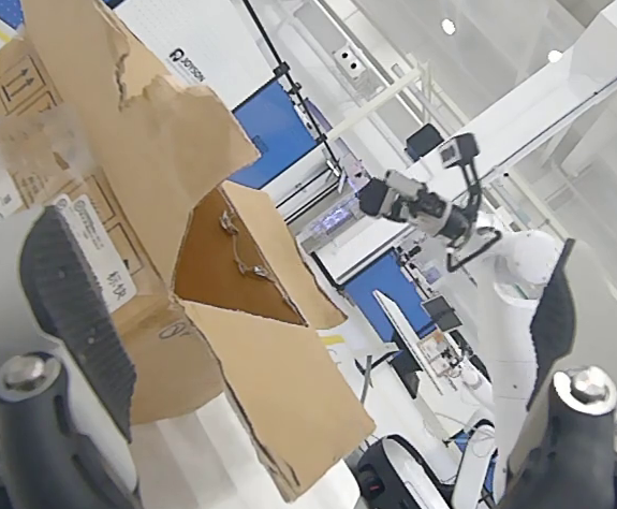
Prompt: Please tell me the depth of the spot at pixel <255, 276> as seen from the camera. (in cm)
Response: 59.2 cm

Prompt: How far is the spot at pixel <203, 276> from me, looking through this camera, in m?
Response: 0.608 m

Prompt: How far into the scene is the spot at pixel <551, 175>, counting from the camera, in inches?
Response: 264.5 in

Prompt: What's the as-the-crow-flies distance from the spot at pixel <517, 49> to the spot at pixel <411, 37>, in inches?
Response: 65.0 in

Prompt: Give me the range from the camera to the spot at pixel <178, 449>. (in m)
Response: 0.514 m

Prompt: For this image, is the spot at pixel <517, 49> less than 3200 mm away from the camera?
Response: no

